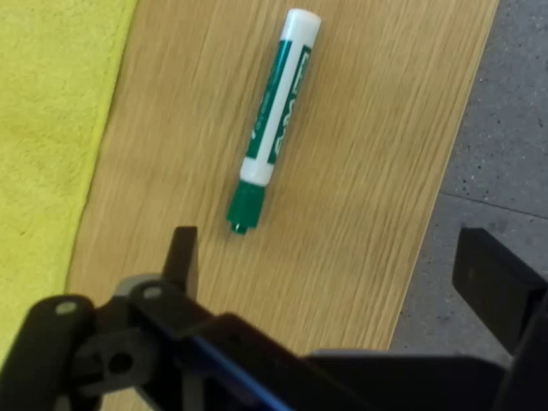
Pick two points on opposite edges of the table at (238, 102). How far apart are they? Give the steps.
Real span ~ 19.2 cm
Edge pixels: (121, 72), (448, 156)
Apparent span = sqrt((448 - 121)**2 + (156 - 72)**2) = 338 px
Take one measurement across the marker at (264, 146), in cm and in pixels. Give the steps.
Real span ~ 12.5 cm
Edge pixels: (238, 233), (306, 10)
Apparent span = sqrt((306 - 238)**2 + (233 - 10)**2) = 233 px
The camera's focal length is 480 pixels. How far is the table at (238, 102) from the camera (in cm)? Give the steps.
Depth = focal length * real span / apparent span = 480 * 19.2 / 338 = 27.3 cm
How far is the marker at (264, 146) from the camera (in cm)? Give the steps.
Depth = focal length * real span / apparent span = 480 * 12.5 / 233 = 25.8 cm
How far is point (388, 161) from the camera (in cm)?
27.9
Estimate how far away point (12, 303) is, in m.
0.265
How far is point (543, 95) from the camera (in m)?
1.132
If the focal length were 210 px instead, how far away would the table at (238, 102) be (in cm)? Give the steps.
Depth = focal length * real span / apparent span = 210 * 19.2 / 338 = 11.9 cm
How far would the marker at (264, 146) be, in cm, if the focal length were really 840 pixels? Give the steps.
Depth = focal length * real span / apparent span = 840 * 12.5 / 233 = 45.1 cm
